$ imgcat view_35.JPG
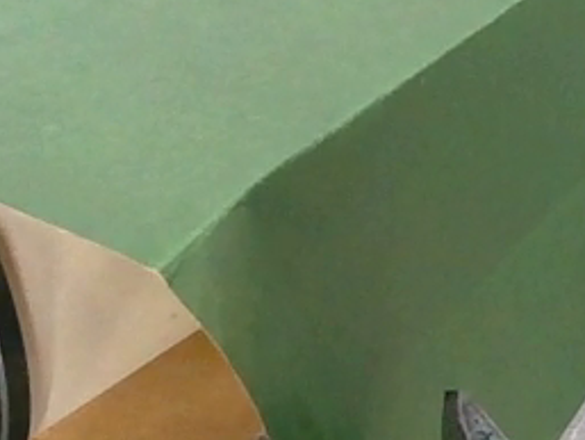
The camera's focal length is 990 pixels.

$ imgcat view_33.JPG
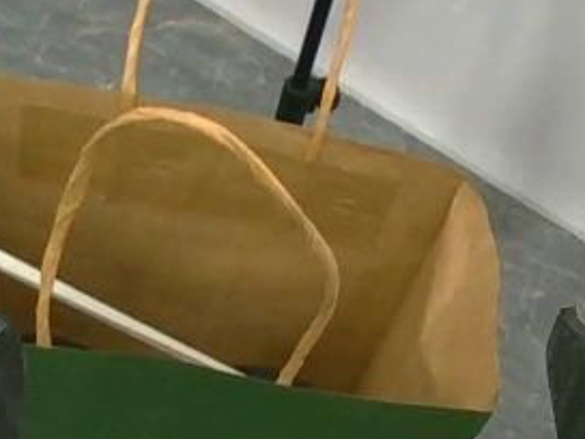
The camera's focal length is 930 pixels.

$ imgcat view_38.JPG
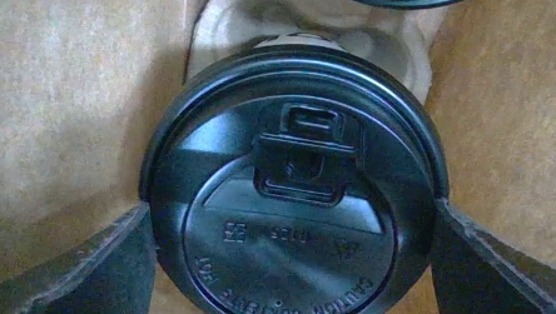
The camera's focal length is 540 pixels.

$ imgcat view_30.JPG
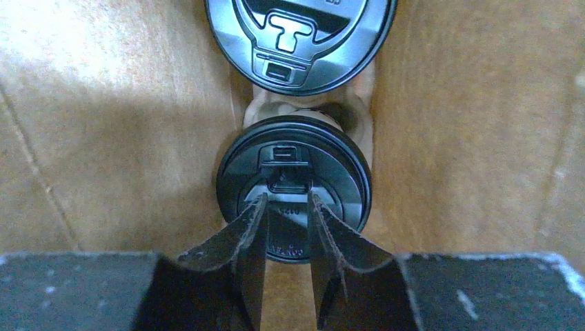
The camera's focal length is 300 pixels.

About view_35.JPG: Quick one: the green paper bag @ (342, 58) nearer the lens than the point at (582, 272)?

Yes.

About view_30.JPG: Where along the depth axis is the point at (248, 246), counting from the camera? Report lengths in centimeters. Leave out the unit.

8.4

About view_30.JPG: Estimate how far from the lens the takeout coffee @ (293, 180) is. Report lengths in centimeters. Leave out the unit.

18.7

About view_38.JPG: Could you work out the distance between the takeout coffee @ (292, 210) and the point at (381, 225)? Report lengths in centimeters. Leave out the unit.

2.3

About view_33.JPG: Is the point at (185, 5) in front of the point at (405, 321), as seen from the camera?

No.

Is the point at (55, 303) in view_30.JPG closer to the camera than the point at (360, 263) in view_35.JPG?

Yes.

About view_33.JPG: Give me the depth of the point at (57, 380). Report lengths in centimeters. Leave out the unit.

29.3

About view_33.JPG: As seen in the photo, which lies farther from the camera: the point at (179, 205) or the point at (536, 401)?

point at (536, 401)

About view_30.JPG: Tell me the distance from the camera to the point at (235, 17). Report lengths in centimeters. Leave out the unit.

15.3

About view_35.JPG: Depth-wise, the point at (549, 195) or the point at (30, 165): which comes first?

point at (30, 165)

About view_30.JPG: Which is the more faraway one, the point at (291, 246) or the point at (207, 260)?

point at (291, 246)

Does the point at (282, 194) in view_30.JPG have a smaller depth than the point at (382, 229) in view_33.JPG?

Yes.

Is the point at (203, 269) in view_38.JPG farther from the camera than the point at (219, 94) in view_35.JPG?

Yes.

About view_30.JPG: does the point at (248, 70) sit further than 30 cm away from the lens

No.

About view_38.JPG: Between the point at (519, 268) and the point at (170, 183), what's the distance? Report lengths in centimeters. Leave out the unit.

8.7

